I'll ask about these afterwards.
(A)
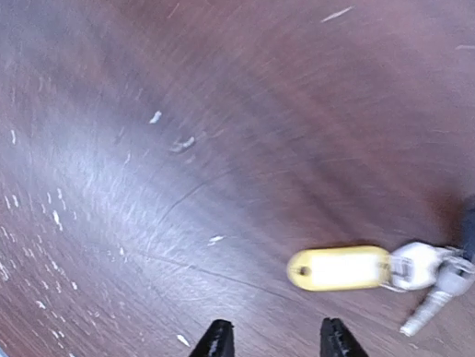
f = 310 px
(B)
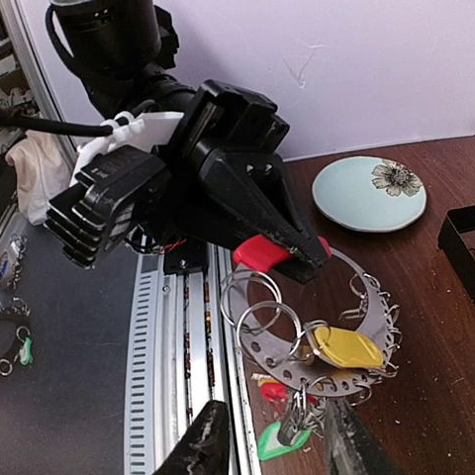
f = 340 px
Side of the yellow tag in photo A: right.
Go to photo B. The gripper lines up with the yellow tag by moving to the right.
